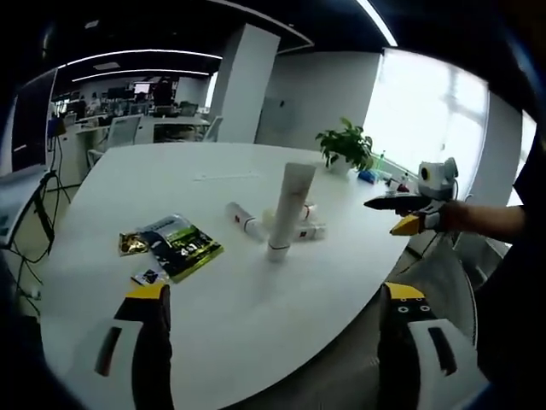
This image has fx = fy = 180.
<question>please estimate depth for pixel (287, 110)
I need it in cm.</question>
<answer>329.7 cm.</answer>
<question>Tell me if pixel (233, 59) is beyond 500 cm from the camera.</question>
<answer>No.</answer>
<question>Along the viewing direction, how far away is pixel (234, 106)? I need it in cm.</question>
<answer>264.5 cm.</answer>
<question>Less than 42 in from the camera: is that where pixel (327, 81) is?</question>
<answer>No.</answer>
